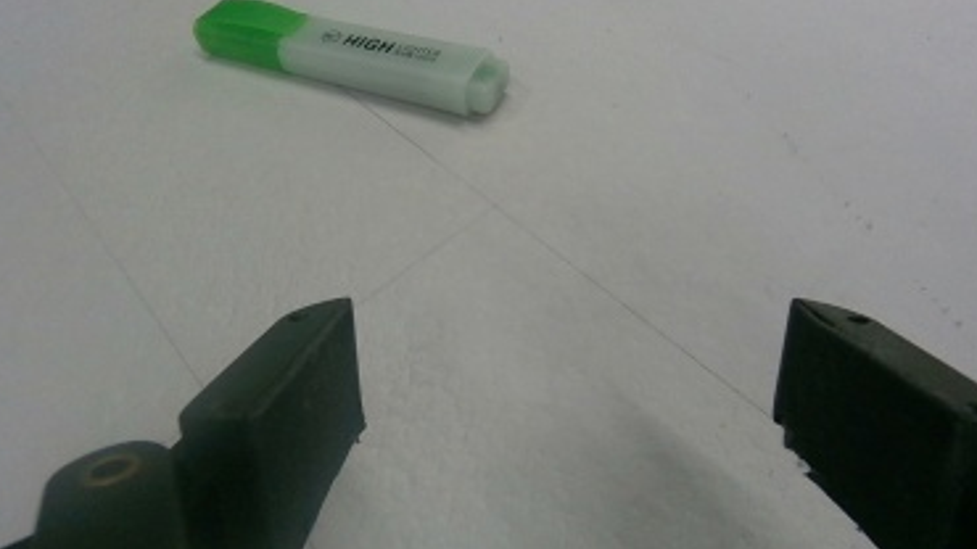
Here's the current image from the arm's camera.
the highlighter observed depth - 0.196 m.
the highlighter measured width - 0.023 m.
